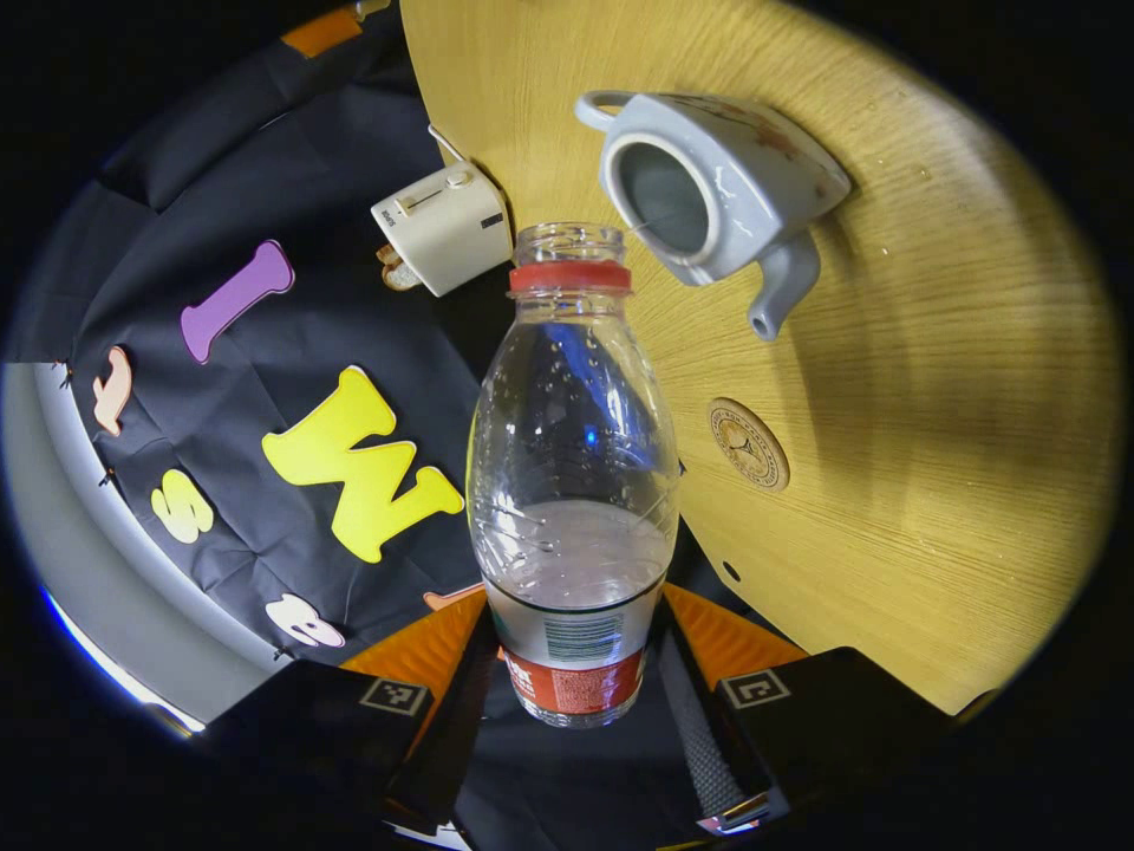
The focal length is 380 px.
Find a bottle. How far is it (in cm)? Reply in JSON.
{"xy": [572, 476], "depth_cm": 8.8}
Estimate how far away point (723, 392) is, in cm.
27.4
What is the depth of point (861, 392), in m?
0.144
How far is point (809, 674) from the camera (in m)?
0.060
